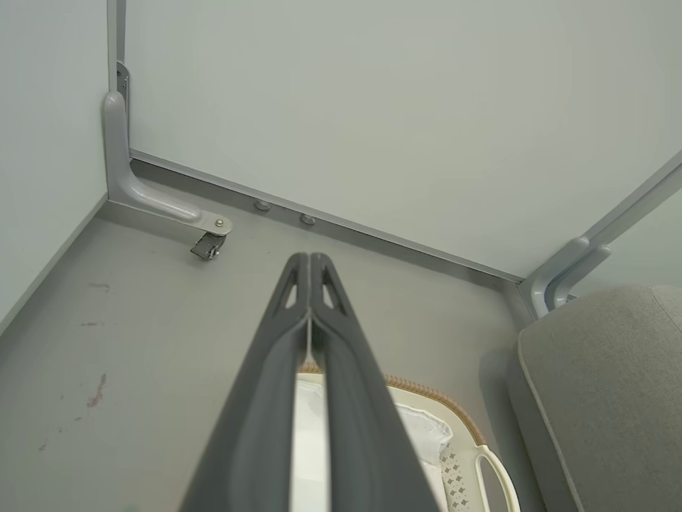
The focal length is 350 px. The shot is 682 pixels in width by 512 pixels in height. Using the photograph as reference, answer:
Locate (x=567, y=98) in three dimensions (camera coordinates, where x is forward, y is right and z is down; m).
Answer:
(0.581, 0.366, -0.256)

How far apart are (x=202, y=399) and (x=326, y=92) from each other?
20.08 inches

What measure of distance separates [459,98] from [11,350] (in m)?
0.755

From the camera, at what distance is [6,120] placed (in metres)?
0.262

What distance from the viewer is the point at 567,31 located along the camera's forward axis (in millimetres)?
507

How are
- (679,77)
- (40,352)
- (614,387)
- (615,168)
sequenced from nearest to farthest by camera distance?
(40,352) → (614,387) → (679,77) → (615,168)

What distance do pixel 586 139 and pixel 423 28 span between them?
35.9cm

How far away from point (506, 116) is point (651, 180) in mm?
349

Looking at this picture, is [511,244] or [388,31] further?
[511,244]

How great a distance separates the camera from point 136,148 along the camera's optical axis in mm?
616

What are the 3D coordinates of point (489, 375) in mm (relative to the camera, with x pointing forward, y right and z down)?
(742, 300, 240)

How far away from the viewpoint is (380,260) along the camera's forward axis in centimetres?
83.8

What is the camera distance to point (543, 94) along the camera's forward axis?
0.575 metres

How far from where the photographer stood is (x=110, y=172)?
49.4 cm

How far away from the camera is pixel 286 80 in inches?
21.36

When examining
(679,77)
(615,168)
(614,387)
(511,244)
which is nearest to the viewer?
(614,387)

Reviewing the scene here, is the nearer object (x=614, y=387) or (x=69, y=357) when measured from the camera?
(x=69, y=357)

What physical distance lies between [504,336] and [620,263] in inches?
12.76

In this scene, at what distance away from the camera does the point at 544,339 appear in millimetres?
609

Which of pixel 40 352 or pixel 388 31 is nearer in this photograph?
pixel 40 352

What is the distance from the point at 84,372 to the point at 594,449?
69.1cm

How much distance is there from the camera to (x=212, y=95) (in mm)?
552

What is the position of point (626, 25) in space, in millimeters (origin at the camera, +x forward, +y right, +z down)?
(501, 407, -329)
